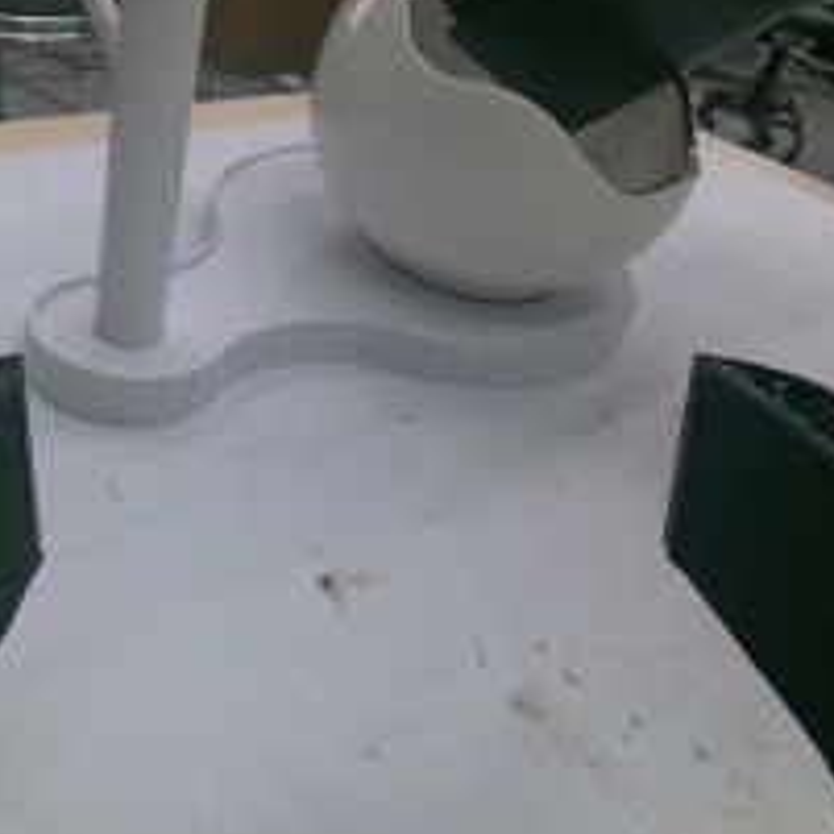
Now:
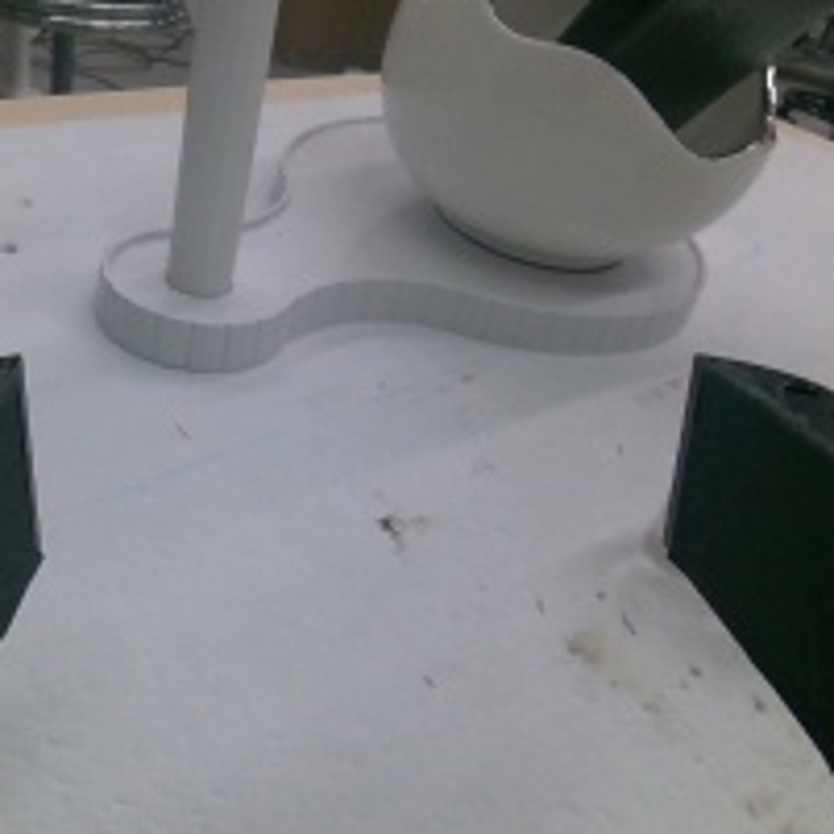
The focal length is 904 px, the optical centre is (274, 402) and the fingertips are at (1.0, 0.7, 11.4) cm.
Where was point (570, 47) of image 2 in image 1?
[496, 88]
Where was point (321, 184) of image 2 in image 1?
[252, 219]
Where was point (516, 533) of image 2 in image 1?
[457, 584]
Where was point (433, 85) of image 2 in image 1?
[362, 118]
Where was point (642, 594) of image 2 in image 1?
[583, 644]
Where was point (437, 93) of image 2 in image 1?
[367, 126]
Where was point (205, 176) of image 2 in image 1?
[130, 226]
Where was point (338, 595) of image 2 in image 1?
[278, 663]
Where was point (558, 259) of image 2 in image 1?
[491, 291]
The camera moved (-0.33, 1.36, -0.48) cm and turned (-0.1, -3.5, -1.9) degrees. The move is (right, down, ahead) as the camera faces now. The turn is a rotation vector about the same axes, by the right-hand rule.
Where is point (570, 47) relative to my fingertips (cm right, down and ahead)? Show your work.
In image 1: (496, 88)
Lens distortion: small
With the camera's turn undone = (496, 88) rotated by (0.1, 3.5, 1.9) degrees = (566, 89)
Shift in y = 89 - 47 = 42 px
Pixels from centre = 89 - 402 = -313 px
Depth = (focal length · move down - pixels from centre · move ahead) / shift = (904 · 1.36 - (-313) · (-0.48)) / 42 = (1229.44 - 150.24) / 42 = 1079.2 / 42 = 25.7 cm
Right of the camera = (x - centre x) · depth / focal length = (570 - 274) · 25.7 / 904 = 8.4 cm
Down from the camera = (y - centre y) · depth / focal length = (47 - 402) · 25.7 / 904 = -10.1 cm
Offset = (right, down, depth) - fingertips = (8.4, -10.1, 25.7) - (1.0, 0.7, 11.4) = (7.4, -10.8, 14.3) cm
Between the fingers? no
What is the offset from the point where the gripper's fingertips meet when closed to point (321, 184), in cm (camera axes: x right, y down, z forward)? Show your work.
In image 1: (252, 219)
Lens distortion: small
With the camera's turn undone = (252, 219) rotated by (0.1, 3.5, 1.9) degrees = (313, 218)
Shift in y = 218 - 184 = 34 px
Pixels from centre = 218 - 402 = -184 px
Depth = (focal length · move down - pixels from centre · move ahead) / shift = (904 · 1.36 - (-184) · (-0.48)) / 34 = (1229.44 - 88.32) / 34 = 1141.12 / 34 = 33.6 cm
Right of the camera = (x - centre x) · depth / focal length = (321 - 274) · 33.6 / 904 = 1.7 cm
Down from the camera = (y - centre y) · depth / focal length = (184 - 402) · 33.6 / 904 = -8.1 cm
Offset = (right, down, depth) - fingertips = (1.7, -8.1, 33.6) - (1.0, 0.7, 11.4) = (0.7, -8.8, 22.2) cm
Between the fingers? no
